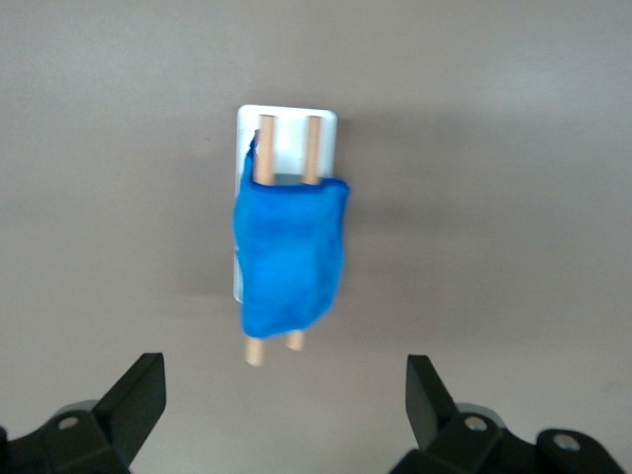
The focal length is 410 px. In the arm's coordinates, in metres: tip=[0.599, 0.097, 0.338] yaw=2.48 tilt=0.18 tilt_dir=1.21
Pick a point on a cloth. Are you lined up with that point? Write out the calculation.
Cloth: pixel (288, 225)
Where the gripper would land: (287, 232)
Error right in the picture ≈ 0.001 m
Error up in the picture ≈ 0.006 m
Picture right, in the arm's axes = (cos(yaw), sin(yaw)) = (cos(2.48), sin(2.48)) = (-0.789, 0.614)
Picture up, in the arm's axes = (-sin(yaw), cos(yaw)) = (-0.614, -0.789)
Move = error right * picture right + error up * picture up = 0.001 * (-0.789, 0.614) + 0.006 * (-0.614, -0.789) = (-0.004, -0.004) m
Goal = tip + move = (0.599, 0.097) + (-0.004, -0.004) = (0.595, 0.093) m
Distance to move = sqrt((-0.004)^2 + (-0.004)^2) = 0.006 m
Lined up (within 0.02 m)? 0.006 < 0.02, so yes
